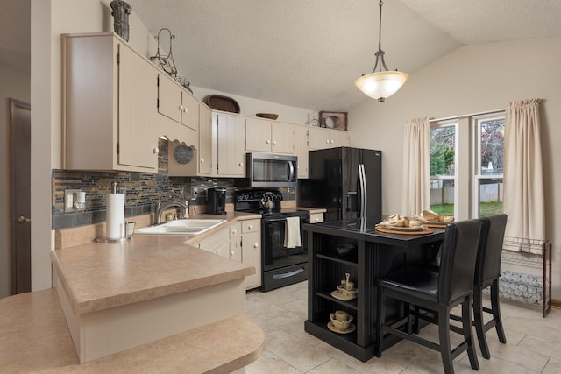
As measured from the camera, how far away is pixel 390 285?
203 centimetres

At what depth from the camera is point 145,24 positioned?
8.41 feet

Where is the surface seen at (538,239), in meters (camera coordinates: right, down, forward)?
(2.57, 0.52, 3.02)

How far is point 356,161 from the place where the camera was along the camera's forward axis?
13.4 ft

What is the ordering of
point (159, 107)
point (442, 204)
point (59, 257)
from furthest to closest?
point (442, 204), point (159, 107), point (59, 257)

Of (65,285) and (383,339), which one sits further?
(383,339)

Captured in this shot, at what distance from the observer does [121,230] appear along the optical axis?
1880 millimetres

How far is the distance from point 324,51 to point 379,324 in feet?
9.10

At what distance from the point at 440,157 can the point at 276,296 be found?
9.02ft

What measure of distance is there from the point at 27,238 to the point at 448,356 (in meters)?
3.80

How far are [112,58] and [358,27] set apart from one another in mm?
2372

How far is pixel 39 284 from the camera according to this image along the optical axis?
1.56m

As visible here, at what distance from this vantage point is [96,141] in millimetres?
1649

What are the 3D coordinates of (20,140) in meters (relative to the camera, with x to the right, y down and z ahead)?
(-2.51, -0.45, 2.93)

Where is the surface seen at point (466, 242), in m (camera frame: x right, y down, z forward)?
(1.15, 0.34, 1.88)

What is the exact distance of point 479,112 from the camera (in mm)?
3523

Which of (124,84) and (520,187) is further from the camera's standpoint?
(520,187)

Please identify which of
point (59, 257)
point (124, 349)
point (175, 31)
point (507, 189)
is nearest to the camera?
point (124, 349)

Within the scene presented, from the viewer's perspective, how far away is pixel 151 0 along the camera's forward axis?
233cm

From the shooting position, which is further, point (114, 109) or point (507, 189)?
point (507, 189)

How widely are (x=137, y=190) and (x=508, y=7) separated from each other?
11.4ft

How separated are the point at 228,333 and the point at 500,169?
368cm

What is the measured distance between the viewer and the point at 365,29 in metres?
3.08
